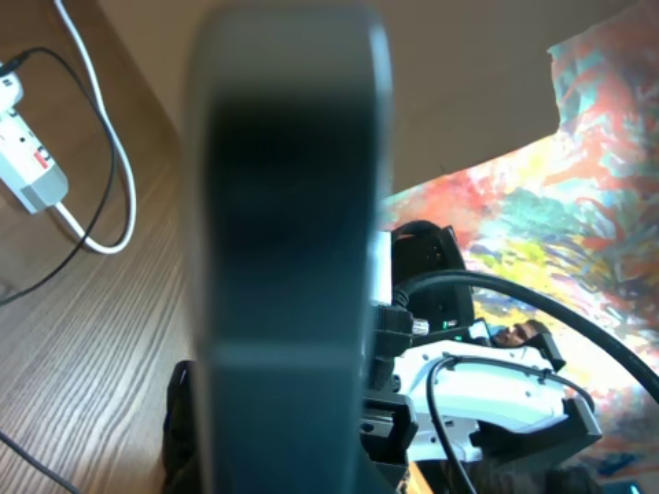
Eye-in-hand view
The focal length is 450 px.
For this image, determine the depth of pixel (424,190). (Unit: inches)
~102.7 inches
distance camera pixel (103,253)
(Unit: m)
~0.530 meters
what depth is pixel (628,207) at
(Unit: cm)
~270.4 centimeters
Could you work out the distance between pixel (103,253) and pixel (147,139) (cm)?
~26.3 centimeters
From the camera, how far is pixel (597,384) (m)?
~3.290 meters
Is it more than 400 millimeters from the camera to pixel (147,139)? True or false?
True
